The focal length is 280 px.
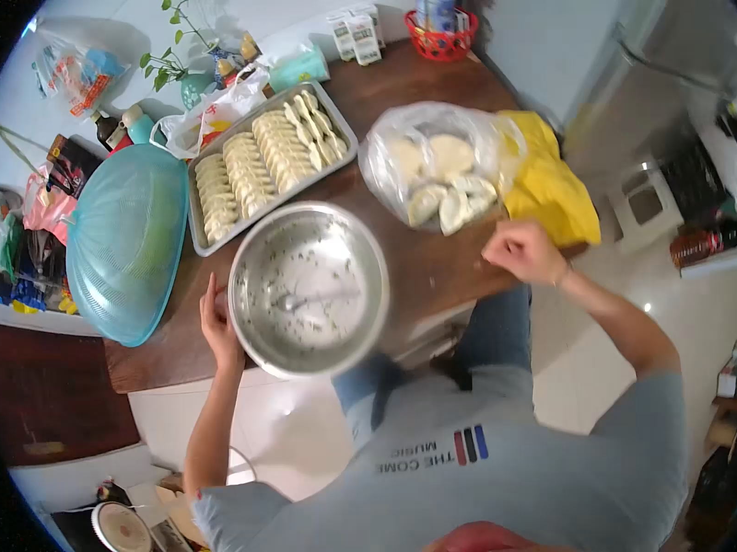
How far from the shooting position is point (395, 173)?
34.3 cm

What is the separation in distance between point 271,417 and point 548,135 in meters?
1.458

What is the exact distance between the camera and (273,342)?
402 millimetres

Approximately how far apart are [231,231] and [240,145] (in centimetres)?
18.6

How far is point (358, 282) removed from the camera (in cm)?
41.8

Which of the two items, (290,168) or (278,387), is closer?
(290,168)

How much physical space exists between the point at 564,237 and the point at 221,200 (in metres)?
0.603

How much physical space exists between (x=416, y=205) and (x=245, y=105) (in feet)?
1.352

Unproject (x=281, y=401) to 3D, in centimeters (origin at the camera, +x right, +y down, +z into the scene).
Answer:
(-41.1, 58.5, 118.8)

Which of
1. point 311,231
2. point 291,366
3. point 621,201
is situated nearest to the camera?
point 291,366

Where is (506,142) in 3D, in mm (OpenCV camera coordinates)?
(178, -174, 307)

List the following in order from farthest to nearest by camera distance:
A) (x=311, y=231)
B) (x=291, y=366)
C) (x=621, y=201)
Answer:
(x=621, y=201) → (x=311, y=231) → (x=291, y=366)

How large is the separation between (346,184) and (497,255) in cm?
26.3

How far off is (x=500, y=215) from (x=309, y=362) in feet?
1.128

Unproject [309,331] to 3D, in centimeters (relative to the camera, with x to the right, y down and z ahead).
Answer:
(-9.1, 8.5, 42.2)

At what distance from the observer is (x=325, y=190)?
1.489 feet

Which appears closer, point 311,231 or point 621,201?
point 311,231

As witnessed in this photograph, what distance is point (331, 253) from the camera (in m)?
0.434

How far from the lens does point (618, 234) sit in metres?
0.897

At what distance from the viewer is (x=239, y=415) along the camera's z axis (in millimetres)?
1155

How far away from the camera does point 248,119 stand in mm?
499

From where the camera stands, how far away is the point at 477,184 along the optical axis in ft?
1.236
